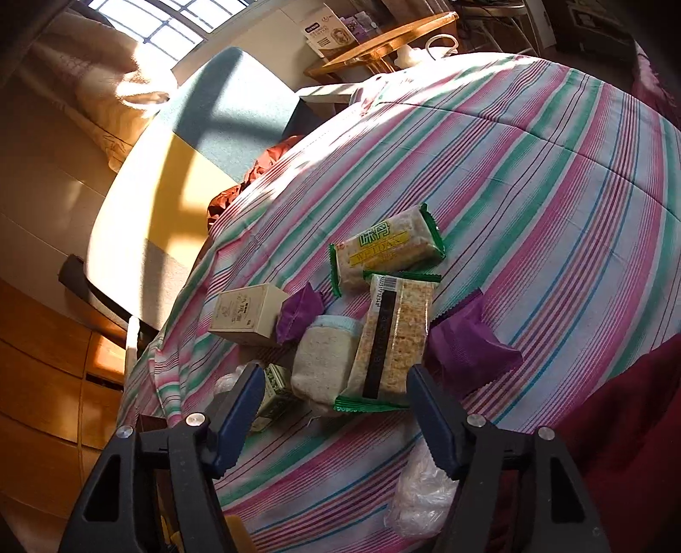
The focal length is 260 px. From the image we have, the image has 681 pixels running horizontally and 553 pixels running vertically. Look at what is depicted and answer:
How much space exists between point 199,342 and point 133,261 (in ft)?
2.561

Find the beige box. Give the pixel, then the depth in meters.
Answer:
[247,313], 0.246 meters

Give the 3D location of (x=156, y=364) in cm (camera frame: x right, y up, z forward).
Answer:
(-35.8, -13.5, 42.3)

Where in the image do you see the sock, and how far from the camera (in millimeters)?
(324, 366), 182 millimeters

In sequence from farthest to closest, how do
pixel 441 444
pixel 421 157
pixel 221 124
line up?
1. pixel 221 124
2. pixel 421 157
3. pixel 441 444

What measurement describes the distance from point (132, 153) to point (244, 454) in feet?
3.276

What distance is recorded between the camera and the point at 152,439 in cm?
6.1

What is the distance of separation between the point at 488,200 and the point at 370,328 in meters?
0.158

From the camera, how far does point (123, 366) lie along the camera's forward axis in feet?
3.614

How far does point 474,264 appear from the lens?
184mm

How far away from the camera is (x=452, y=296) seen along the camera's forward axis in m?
0.186

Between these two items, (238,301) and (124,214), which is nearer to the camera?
(238,301)

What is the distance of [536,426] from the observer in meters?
0.112

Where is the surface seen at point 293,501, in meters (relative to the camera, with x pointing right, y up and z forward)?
(-0.038, -0.185, 0.182)

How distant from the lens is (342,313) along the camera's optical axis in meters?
0.244

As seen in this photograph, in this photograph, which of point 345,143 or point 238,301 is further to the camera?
point 345,143

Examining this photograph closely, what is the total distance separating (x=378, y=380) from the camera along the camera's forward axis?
16.6cm

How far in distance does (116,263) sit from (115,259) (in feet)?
0.064

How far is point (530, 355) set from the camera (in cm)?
13.3
